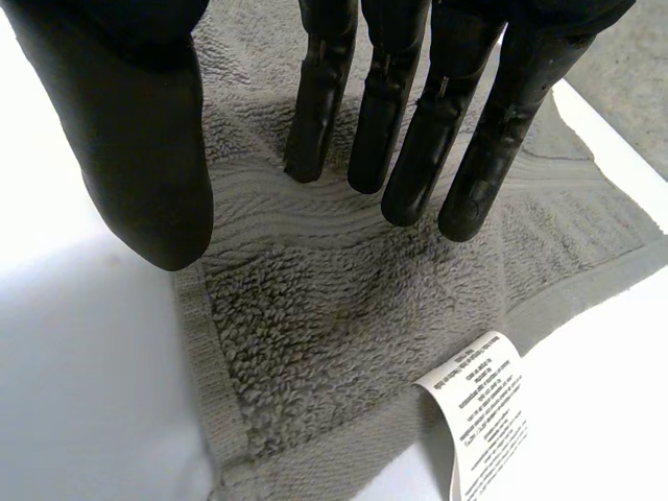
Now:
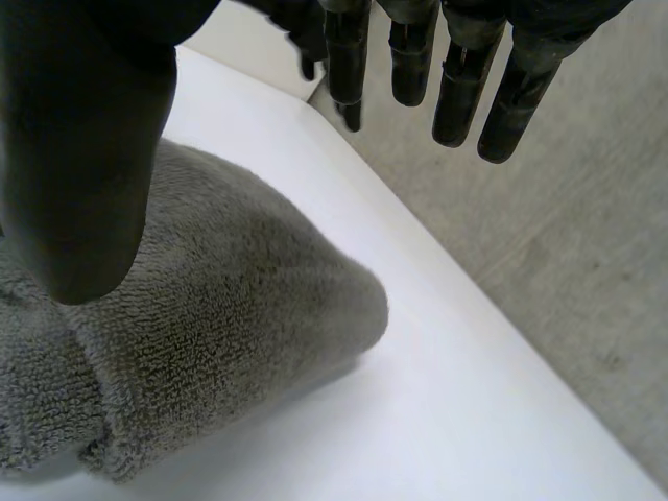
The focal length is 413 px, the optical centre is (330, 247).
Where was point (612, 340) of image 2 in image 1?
out of view
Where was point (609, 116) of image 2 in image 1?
out of view
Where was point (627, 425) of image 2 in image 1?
out of view
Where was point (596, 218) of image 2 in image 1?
out of view
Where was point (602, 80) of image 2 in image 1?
out of view
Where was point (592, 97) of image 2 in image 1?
out of view
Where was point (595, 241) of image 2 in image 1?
out of view
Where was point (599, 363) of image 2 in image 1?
out of view
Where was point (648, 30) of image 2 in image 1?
out of view
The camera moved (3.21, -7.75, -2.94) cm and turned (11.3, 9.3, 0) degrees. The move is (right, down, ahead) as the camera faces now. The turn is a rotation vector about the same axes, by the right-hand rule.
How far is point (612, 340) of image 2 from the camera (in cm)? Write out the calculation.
Same point in image 1: out of view, so can't triangulate
Depth ≈ 59.1 cm
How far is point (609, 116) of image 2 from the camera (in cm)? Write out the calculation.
Same point in image 1: out of view, so can't triangulate
Depth ≈ 56.8 cm
